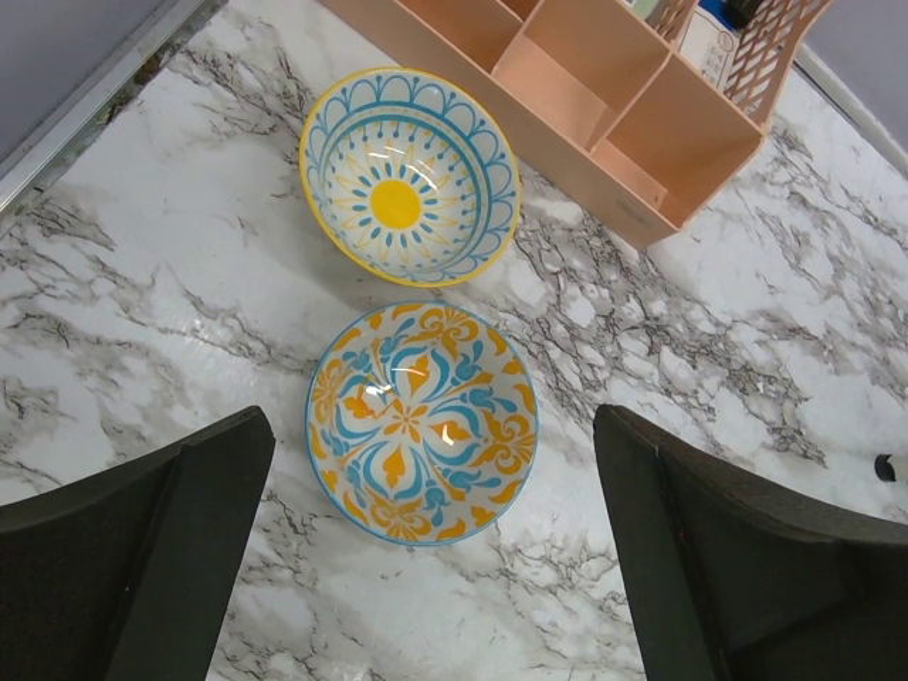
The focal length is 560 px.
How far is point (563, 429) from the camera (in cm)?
36.6
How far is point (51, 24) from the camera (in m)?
0.27
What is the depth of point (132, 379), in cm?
27.9
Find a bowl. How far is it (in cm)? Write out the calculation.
Pixel: (407, 166)
Endpoints: (301, 177), (518, 177)
Size in pixels = 518 - 301 = 217 px
Actual size ≈ 12.0 cm
Distance from the camera = focal length * actual size / size in pixels = 560 * 12.0 / 217 = 31.0 cm
